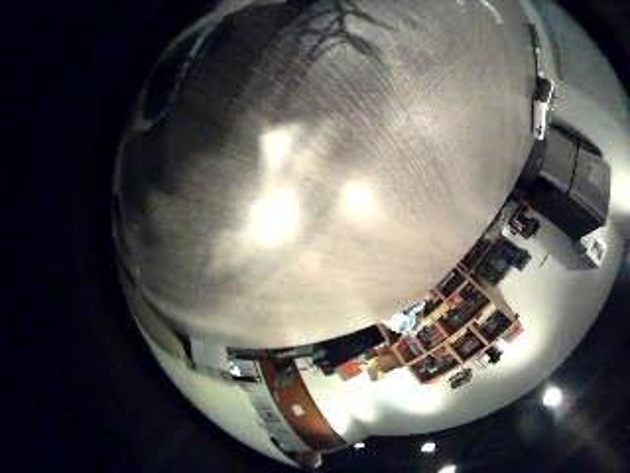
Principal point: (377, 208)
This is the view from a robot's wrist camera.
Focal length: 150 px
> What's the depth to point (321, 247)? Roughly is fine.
4in
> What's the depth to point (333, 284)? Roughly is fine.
5in
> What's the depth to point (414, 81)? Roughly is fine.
3in
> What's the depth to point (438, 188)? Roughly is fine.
5in
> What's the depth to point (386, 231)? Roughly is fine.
5in
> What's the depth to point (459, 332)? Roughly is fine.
49in
